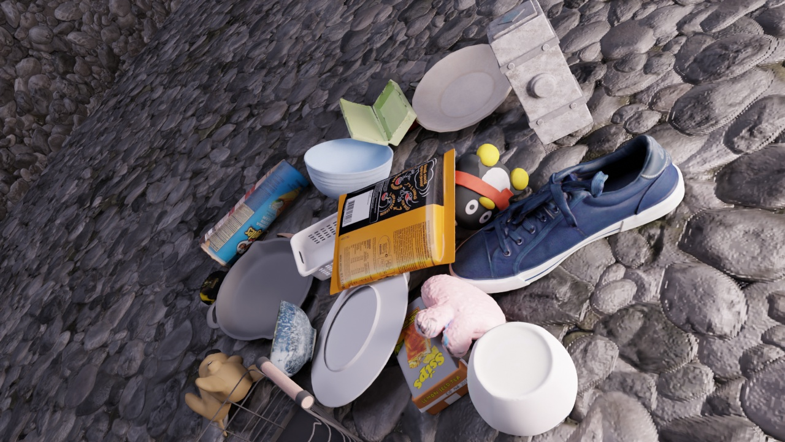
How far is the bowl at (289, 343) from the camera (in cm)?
81.1
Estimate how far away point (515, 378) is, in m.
0.550
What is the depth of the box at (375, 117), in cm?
102.5
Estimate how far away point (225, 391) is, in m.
0.783
